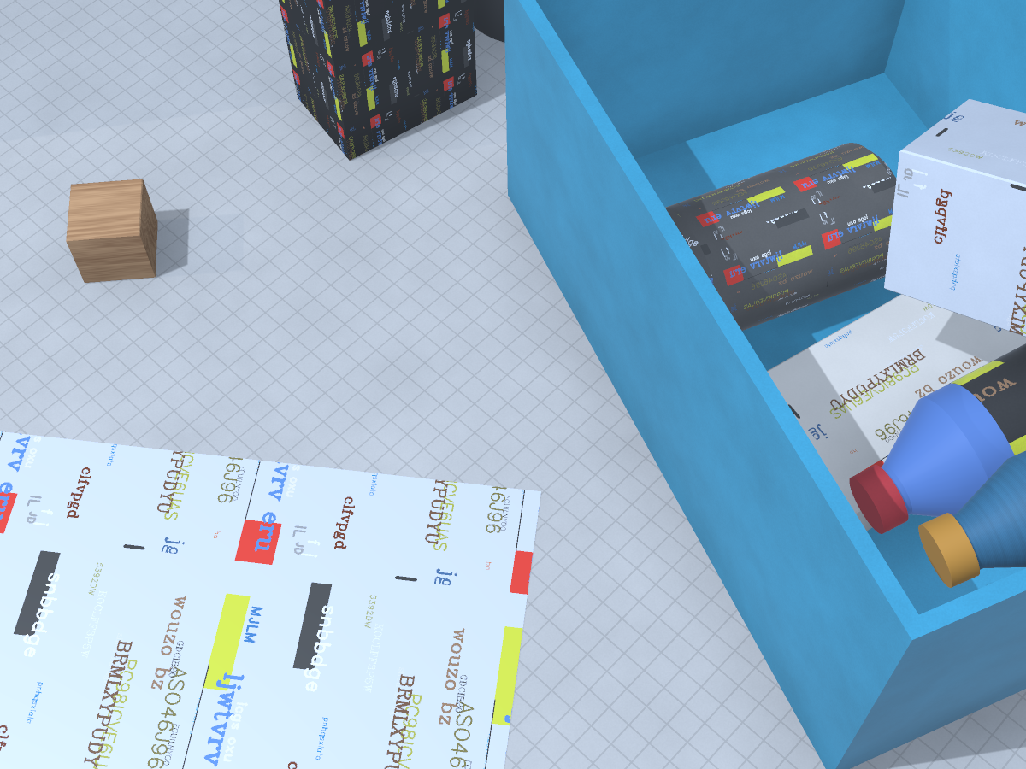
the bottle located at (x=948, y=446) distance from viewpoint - 0.663 m
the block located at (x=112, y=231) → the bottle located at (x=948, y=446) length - 0.455 m
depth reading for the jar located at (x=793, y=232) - 0.754 m
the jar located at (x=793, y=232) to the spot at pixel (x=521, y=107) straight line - 0.157 m
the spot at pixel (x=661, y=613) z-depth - 0.724 m
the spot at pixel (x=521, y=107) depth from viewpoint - 0.773 m
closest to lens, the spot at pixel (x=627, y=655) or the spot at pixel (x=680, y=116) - the spot at pixel (x=627, y=655)
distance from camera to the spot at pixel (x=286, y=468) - 0.769 m
